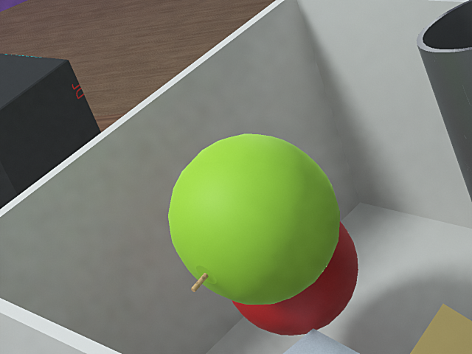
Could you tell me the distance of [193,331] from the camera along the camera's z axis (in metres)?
0.65

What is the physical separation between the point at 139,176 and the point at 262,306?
109 millimetres

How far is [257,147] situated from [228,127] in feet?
0.53

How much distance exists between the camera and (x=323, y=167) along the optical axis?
71.1 cm

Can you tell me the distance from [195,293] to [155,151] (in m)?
0.10

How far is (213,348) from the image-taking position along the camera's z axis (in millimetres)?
663

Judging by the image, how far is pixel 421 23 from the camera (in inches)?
23.81

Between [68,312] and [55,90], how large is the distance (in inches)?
5.14

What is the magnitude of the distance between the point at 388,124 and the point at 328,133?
0.160 ft

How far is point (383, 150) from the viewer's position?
2.281ft

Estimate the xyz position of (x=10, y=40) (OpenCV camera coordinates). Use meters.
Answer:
(-0.795, -0.482, 3.688)

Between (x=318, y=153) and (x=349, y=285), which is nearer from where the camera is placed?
(x=349, y=285)

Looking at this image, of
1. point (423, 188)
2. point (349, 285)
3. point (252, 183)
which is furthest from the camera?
point (423, 188)

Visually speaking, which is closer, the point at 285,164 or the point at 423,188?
the point at 285,164

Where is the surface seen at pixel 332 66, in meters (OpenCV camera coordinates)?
(0.063, -0.072, 0.680)

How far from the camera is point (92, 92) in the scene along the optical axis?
10.106 ft

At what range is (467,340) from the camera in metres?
0.41

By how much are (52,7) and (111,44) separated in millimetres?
601

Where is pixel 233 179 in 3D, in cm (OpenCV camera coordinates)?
(-0.1, 0.1, 47.1)

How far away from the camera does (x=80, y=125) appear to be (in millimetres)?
630

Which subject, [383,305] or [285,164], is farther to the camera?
[383,305]

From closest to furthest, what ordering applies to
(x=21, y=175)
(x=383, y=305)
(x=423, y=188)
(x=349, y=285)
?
(x=349, y=285), (x=21, y=175), (x=383, y=305), (x=423, y=188)

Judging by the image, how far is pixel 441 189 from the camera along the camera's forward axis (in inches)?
26.72
